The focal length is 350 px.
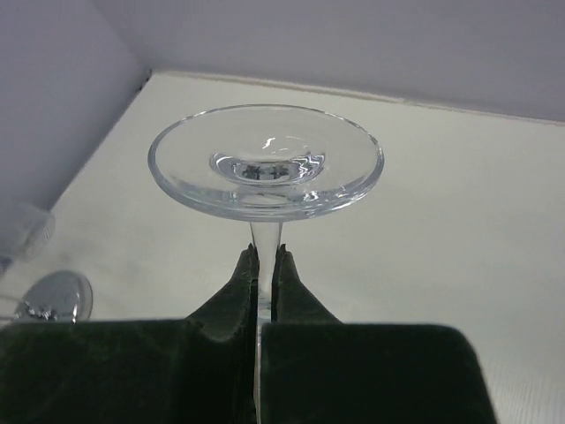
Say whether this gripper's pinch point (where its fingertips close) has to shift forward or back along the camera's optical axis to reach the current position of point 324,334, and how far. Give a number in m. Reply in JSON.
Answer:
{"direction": "back", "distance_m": 0.116}

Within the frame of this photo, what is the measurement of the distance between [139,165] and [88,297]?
258 millimetres

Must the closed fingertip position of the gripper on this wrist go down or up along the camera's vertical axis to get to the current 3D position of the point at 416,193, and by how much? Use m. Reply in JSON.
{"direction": "up", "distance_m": 0.047}

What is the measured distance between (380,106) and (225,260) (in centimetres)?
33.4

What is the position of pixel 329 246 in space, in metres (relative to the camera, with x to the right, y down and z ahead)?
(0.059, 0.042, 0.459)

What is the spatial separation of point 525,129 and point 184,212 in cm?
50.6

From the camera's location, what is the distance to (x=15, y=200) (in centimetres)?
68.7

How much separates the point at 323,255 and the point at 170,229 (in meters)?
0.264

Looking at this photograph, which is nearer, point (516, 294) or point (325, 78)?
point (516, 294)

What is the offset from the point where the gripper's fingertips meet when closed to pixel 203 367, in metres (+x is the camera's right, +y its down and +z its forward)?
(-0.005, 0.000, -0.104)

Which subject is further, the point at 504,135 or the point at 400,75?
the point at 400,75

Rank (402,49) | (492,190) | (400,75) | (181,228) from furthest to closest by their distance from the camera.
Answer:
(181,228) > (400,75) > (402,49) > (492,190)

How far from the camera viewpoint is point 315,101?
591 mm

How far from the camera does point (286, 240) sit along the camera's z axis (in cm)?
48.5

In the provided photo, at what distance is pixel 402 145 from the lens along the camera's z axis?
494 millimetres

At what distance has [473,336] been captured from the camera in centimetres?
35.8

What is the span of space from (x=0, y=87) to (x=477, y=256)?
816 mm

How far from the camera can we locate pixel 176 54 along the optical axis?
2.394ft

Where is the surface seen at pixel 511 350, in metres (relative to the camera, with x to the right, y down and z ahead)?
(0.227, 0.136, 0.342)

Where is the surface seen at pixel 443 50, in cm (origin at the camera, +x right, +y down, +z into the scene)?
(20.1, -20.6, 43.4)

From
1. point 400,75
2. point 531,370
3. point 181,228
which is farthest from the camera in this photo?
point 181,228

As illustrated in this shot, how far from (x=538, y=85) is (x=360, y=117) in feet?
0.749

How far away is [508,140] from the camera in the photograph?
44.4 centimetres

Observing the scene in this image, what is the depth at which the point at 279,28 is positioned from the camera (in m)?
0.533

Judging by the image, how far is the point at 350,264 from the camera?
0.438 metres

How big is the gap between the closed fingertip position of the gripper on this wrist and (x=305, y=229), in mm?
337

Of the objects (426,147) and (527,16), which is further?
(426,147)
